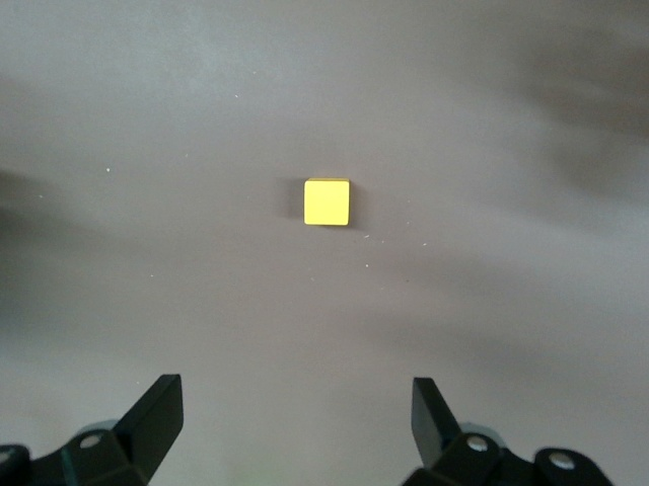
Needed: the hand-frame displacement taking the fingertips to the yellow block at 328,203.
=> Travel 1.5 cm right, 7.4 cm up and 29.5 cm forward.
